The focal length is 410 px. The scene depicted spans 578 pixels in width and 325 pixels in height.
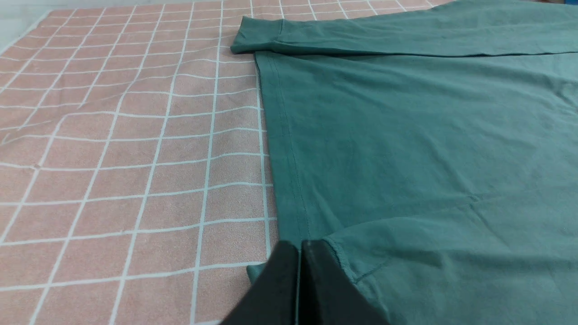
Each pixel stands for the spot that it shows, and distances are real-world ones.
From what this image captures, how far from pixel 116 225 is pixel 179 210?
4.7cm

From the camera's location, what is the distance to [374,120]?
40.6cm

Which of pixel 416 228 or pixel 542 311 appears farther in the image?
pixel 416 228

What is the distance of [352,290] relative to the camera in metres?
0.09

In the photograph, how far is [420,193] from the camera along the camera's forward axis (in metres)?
0.33

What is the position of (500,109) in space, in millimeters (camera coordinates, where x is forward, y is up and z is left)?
(408, 59, -209)

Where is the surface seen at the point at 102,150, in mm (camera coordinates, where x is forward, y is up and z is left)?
(378, 16, 174)

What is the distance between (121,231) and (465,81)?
0.37 m

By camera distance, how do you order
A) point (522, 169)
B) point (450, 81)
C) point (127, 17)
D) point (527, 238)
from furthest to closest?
1. point (127, 17)
2. point (450, 81)
3. point (522, 169)
4. point (527, 238)

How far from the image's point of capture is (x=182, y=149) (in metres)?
0.38

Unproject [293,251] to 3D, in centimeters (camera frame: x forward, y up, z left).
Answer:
(10.5, -2.2, -0.1)

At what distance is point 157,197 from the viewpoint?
32.9cm

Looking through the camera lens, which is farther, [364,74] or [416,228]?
[364,74]

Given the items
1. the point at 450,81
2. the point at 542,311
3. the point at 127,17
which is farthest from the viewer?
the point at 127,17

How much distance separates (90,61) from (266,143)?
1.005ft

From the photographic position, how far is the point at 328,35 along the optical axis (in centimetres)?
56.5

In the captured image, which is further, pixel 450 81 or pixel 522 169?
pixel 450 81

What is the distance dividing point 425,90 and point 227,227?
26.7 cm

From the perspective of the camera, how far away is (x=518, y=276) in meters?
0.27

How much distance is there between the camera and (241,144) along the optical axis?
380mm

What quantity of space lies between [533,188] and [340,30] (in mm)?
350

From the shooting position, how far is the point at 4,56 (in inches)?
21.78

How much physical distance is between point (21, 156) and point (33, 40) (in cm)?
30.7
